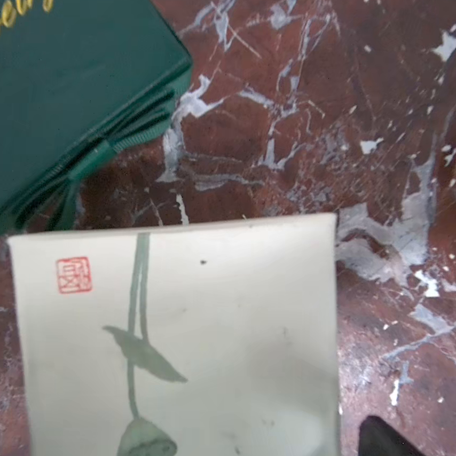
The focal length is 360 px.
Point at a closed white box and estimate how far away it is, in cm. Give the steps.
Location: (226, 360)
Opposite edges: (26, 404), (338, 381)
Span in pixels = √((338 − 26)² + (404 − 381)²) = 313 px
Physical span ≈ 8.4 cm
Depth = focal length × physical span / span in pixels = 360 × 8.4 / 313 = 9.7 cm
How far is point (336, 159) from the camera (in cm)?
14.6
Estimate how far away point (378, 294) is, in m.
0.147
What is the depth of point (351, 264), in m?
0.146
